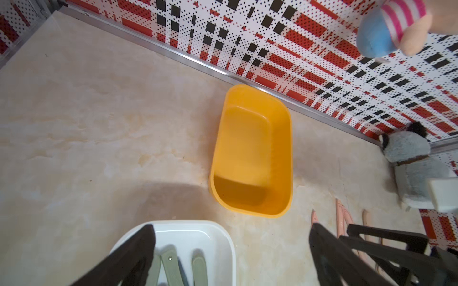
> How far are the tips of the gripper jaws from the yellow box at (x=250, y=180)? Reply in plain English.
The gap from the gripper tips to the yellow box is around 266 millimeters.
